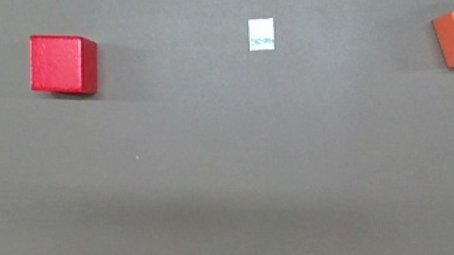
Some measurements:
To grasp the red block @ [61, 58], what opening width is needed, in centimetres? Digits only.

6.0

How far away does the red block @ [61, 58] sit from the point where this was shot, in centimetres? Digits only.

48.4

